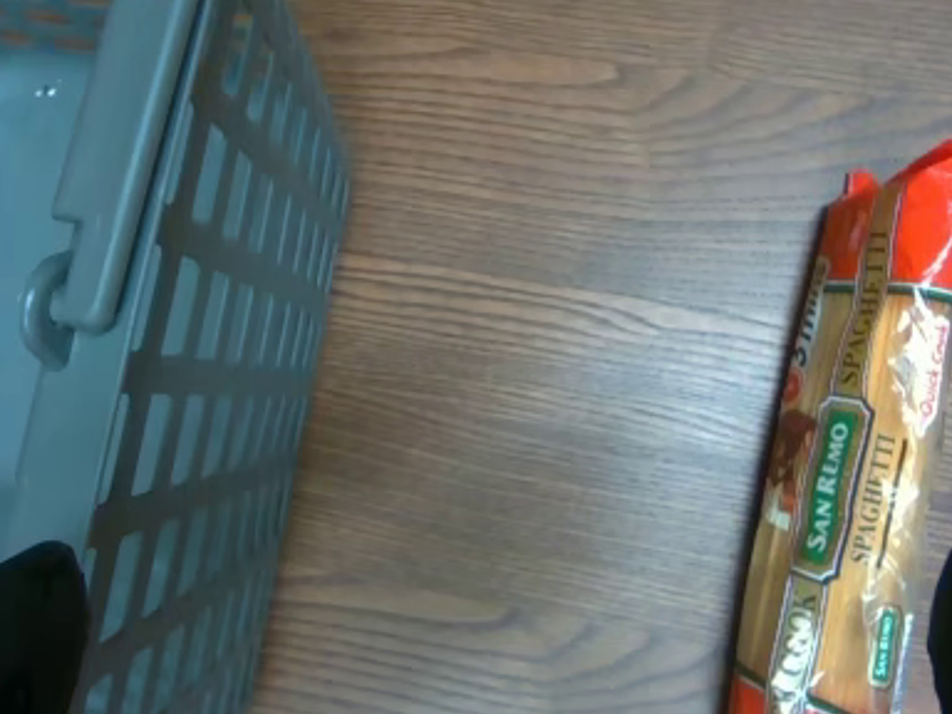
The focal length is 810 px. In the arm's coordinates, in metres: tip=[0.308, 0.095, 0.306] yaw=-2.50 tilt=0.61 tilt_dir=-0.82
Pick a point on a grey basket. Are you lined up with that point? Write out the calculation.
Grey basket: pixel (26, 177)
Where the gripper would land if lowered straight down: (539, 466)
Offset right in the image ≈ -0.284 m
Offset up in the image ≈ 0.154 m
Image right, in the arm's axes = (cos(yaw), sin(yaw)) = (cos(-2.50), sin(-2.50)) = (-0.801, -0.598)
Image up, in the arm's axes = (-sin(yaw), cos(yaw)) = (0.598, -0.801)
Move = offset right × image right + offset up × image up = -0.284 × (-0.801, -0.598) + 0.154 × (0.598, -0.801) = (0.320, 0.046) m
Target = tip + move = (0.308, 0.095) + (0.320, 0.046) = (0.628, 0.141) m
Length of the move = √(0.320² + 0.046²) = 0.323 m
Lined up (within 0.02 m)? 0.323 ≥ 0.02, so no
